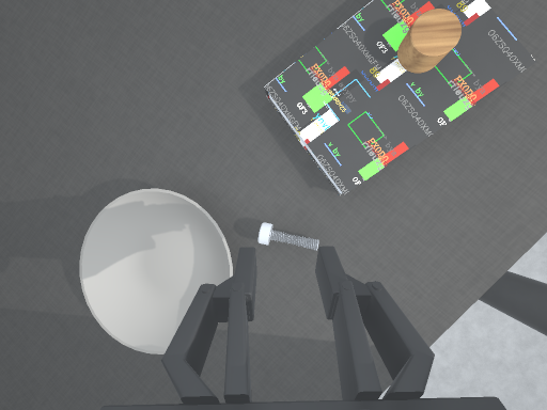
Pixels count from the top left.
closer to viewer the book at (384, 98) vs the bowl at (150, 265)	The book
distance the cylinder at (428, 40) to the bowl at (150, 265)	35.2cm
distance camera to point (472, 82)	18.1cm
